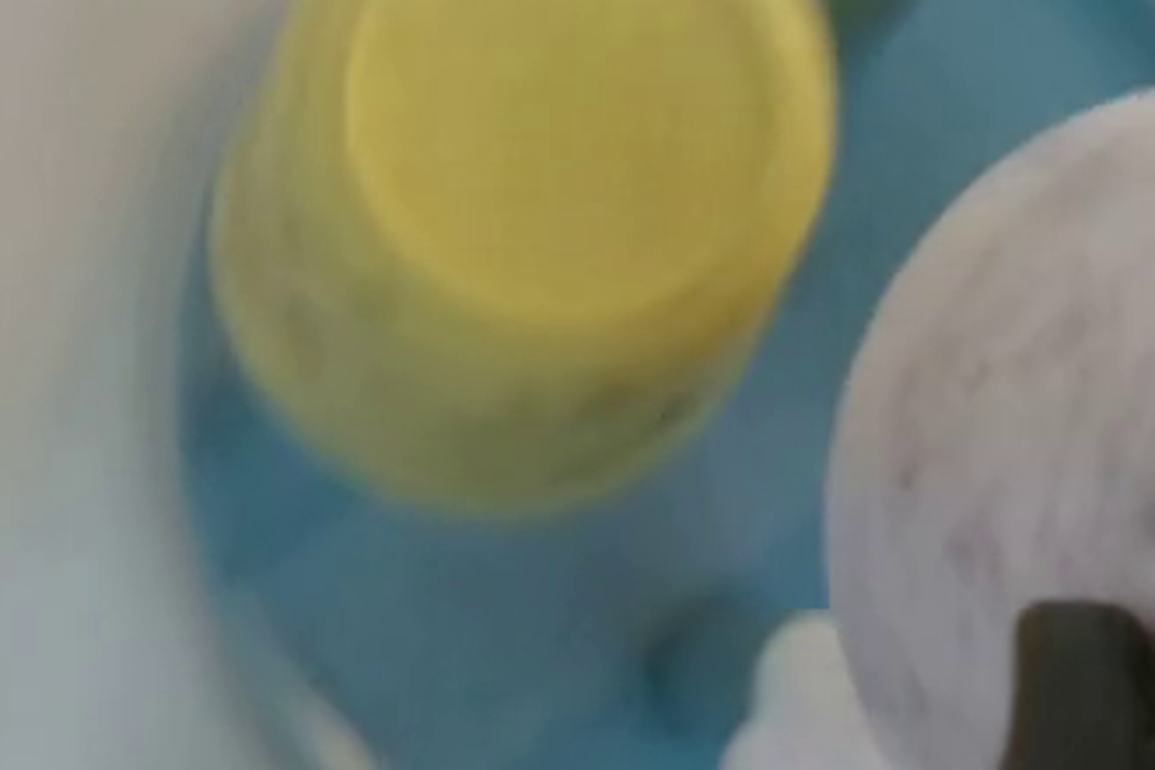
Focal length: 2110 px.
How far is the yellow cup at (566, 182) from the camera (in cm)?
22.6
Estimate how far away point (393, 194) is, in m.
0.213
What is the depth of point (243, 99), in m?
0.371
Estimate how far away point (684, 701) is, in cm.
36.9
